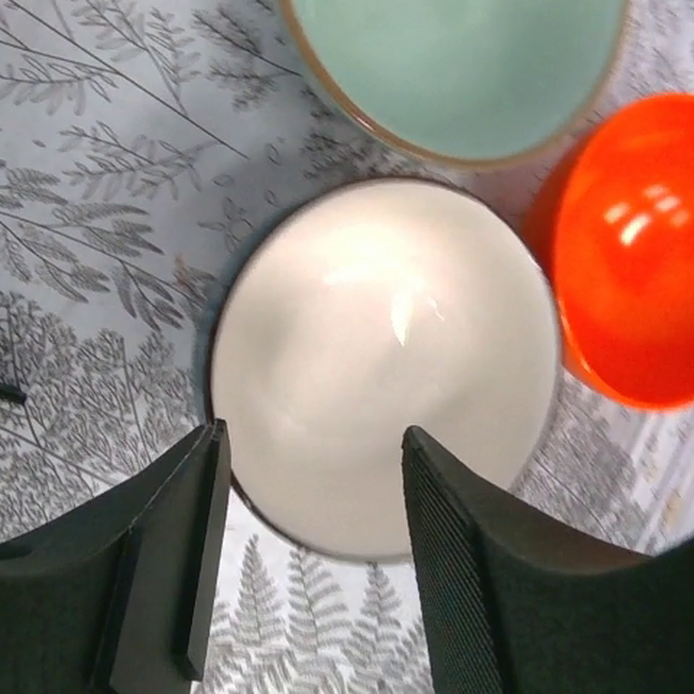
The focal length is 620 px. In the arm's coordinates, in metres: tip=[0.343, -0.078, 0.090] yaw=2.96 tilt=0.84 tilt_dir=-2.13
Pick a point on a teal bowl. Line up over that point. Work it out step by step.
Teal bowl: pixel (464, 78)
Where the gripper would land: (254, 398)
Offset right in the picture: about 0.085 m
Offset up in the picture: about 0.111 m
Picture right, in the arm's axes = (cos(yaw), sin(yaw)) = (cos(2.96), sin(2.96)) = (-0.984, 0.181)
Picture up, in the arm's axes = (-sin(yaw), cos(yaw)) = (-0.181, -0.984)
Move = offset right * picture right + offset up * picture up = 0.085 * (-0.984, 0.181) + 0.111 * (-0.181, -0.984) = (-0.104, -0.094) m
New position = tip + move = (0.343, -0.078) + (-0.104, -0.094) = (0.239, -0.172) m
Length of the move = sqrt((-0.104)^2 + (-0.094)^2) = 0.140 m
Lined up before moving (within 0.02 m)? 0.140 >= 0.02, so no
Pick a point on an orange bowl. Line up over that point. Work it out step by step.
Orange bowl: pixel (652, 224)
Where the gripper would land: (254, 398)
Offset right in the picture: about 0.164 m
Offset up in the picture: about 0.060 m
Picture right, in the arm's axes = (cos(yaw), sin(yaw)) = (cos(2.96), sin(2.96)) = (-0.984, 0.181)
Picture up, in the arm's axes = (-sin(yaw), cos(yaw)) = (-0.181, -0.984)
Move = offset right * picture right + offset up * picture up = 0.164 * (-0.984, 0.181) + 0.060 * (-0.181, -0.984) = (-0.172, -0.029) m
New position = tip + move = (0.343, -0.078) + (-0.172, -0.029) = (0.171, -0.107) m
Length of the move = sqrt((-0.172)^2 + (-0.029)^2) = 0.174 m
Lined up before moving (within 0.02 m)? 0.174 >= 0.02, so no
